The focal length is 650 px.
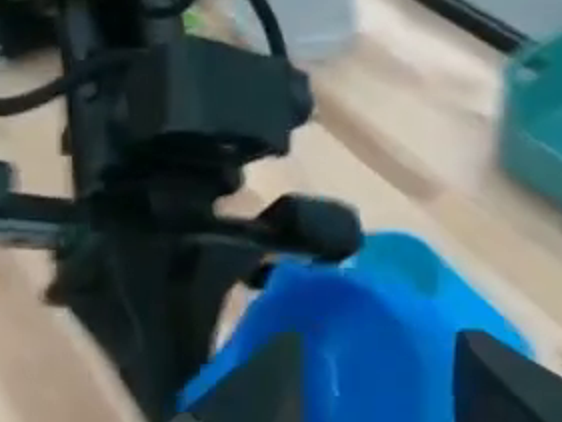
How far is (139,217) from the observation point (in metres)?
0.225

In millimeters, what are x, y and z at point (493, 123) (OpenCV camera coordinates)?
(194, -80, 581)

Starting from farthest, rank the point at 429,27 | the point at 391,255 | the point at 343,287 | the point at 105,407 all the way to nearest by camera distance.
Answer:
the point at 429,27 → the point at 391,255 → the point at 105,407 → the point at 343,287

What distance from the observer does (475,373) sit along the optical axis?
0.292ft

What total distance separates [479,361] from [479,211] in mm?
433

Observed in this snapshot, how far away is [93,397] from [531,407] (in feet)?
1.149

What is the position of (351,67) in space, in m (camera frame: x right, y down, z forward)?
(0.070, -0.140, 0.638)

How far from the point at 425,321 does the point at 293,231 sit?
0.367 ft

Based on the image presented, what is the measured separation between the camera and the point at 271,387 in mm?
80

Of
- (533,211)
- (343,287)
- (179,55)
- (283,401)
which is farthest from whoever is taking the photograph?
(533,211)

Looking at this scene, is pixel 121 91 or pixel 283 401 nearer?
pixel 283 401

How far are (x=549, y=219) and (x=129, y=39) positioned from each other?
14.43 inches

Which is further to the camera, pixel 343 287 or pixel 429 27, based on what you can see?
pixel 429 27

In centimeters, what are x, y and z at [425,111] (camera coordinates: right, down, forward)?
(13.3, -9.1, 59.0)

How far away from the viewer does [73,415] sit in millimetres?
373

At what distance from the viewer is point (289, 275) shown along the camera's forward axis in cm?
18.2

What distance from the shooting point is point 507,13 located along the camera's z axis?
2.455 meters

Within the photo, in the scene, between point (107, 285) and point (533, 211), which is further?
point (533, 211)

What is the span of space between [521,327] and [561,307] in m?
0.038

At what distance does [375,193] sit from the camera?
0.513 metres

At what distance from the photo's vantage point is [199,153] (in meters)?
0.222

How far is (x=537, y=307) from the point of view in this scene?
0.436 meters
